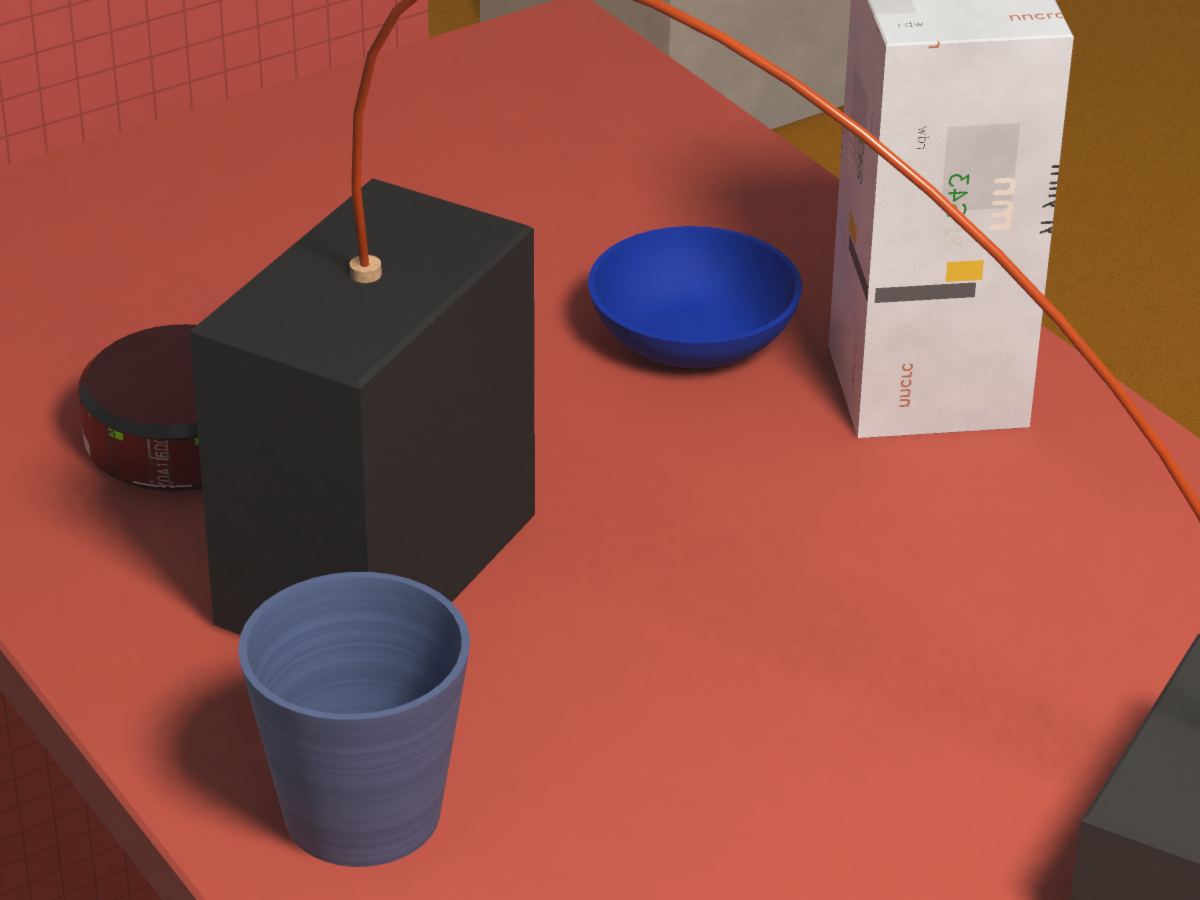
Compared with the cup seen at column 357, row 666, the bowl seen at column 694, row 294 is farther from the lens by 0.28 m.
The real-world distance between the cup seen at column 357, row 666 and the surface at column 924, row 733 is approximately 0.22 m.
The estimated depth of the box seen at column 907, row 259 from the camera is 1.31 m.
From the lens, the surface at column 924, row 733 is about 1.21 m away.
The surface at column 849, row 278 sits 1.36 m from the camera.
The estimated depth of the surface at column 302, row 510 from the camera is 1.19 m.
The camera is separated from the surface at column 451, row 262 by 1.20 m.
